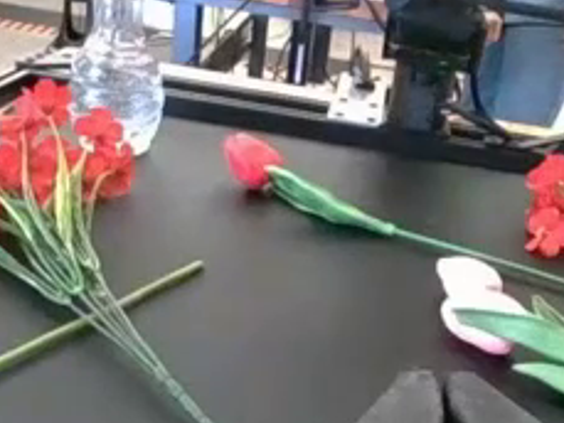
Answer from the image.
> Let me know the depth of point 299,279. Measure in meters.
Depth: 0.498 m.
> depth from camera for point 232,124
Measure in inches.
It's about 30.3 in away.
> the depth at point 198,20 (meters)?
Maybe 1.878 m.
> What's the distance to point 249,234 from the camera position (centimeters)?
About 54.8 cm from the camera.
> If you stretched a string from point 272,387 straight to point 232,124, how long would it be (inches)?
Just about 16.4 in.
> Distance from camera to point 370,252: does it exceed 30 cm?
yes
